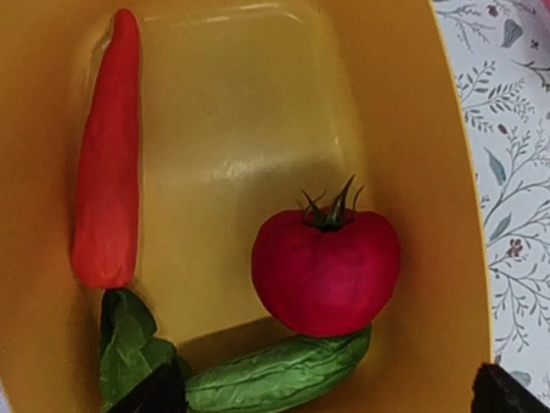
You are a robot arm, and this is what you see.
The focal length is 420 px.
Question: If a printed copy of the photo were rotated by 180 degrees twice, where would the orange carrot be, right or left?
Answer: left

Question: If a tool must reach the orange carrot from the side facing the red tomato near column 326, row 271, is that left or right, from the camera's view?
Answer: right

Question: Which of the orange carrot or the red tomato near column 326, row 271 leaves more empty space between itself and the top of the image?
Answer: the red tomato

